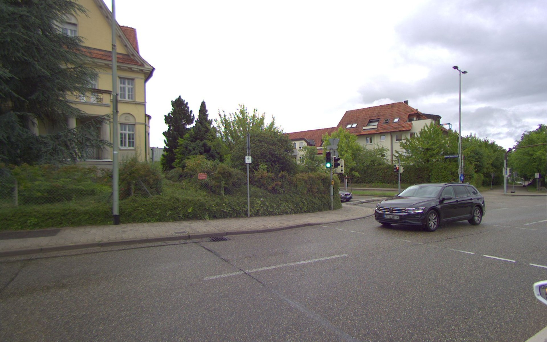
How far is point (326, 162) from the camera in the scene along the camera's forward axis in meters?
14.4

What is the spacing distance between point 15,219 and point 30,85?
522 cm

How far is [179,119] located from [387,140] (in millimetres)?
35914

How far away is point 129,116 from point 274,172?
13752 mm

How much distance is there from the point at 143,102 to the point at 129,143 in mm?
3117

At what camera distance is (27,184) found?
26.0 feet

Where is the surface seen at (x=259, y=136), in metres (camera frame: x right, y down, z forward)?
(-0.77, -1.75, 13.87)

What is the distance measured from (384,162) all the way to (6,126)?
4149 cm

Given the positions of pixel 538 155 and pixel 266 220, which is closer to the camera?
pixel 266 220

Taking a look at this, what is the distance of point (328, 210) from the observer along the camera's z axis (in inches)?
527

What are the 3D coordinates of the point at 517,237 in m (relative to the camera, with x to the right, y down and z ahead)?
(6.35, 1.62, 7.37)

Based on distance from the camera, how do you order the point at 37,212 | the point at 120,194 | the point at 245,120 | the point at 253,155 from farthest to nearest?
the point at 245,120
the point at 253,155
the point at 120,194
the point at 37,212

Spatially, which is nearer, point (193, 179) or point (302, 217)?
point (302, 217)

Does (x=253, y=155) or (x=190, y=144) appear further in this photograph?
(x=190, y=144)

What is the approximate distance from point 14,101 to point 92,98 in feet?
35.5

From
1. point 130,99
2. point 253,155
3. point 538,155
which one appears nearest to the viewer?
point 253,155

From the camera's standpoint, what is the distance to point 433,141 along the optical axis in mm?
35431

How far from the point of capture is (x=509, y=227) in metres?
8.83

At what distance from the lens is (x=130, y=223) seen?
825cm

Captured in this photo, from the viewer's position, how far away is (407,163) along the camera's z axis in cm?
3680

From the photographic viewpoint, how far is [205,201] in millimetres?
9734

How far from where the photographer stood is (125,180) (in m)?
9.35

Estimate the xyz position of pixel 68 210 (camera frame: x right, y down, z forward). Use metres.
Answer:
(-5.73, 1.00, 7.77)
